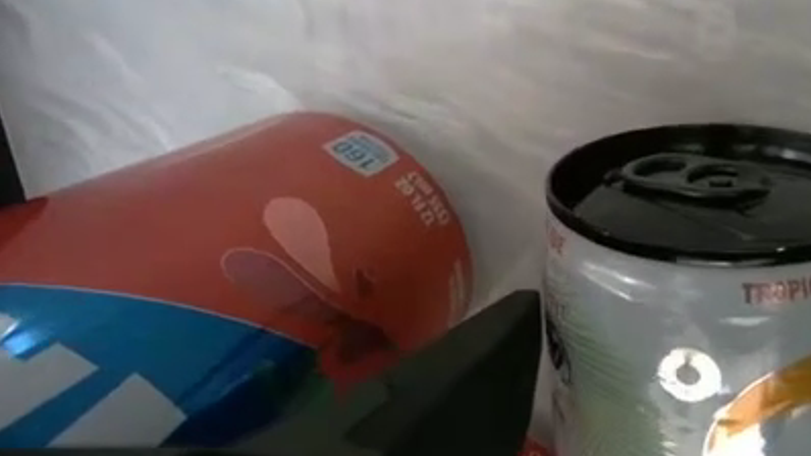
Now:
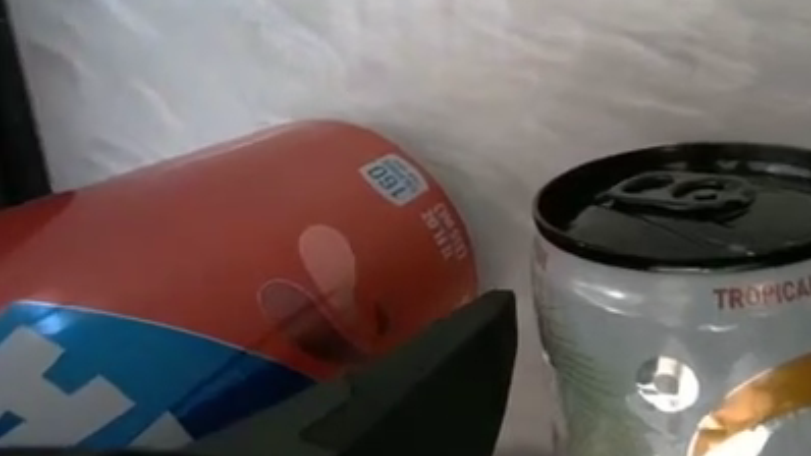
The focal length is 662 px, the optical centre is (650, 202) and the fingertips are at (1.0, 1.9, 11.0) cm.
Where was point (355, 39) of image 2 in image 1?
[334, 8]
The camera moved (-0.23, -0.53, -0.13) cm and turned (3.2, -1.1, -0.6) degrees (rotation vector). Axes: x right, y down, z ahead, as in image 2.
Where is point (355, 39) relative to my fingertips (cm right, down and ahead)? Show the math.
Match in image 1: (334, 8)
Lens distortion: small
Corrected for the turn = (334, 8) rotated by (-3.2, 1.1, 0.6) degrees = (356, 46)
Disparity in y = 46 - 39 = 7 px, too small to triangulate
Depth ≈ 14.1 cm
Right of the camera = (x - centre x) · depth / focal length = (355 - 650) · 14.1 / 662 = -6.3 cm
Down from the camera = (y - centre y) · depth / focal length = (39 - 202) · 14.1 / 662 = -3.5 cm
Offset = (right, down, depth) - fingertips = (-6.3, -3.5, 14.1) - (1.0, 1.9, 11.0) = (-7.3, -5.4, 3.1) cm
Is that point where the fingertips would close? no
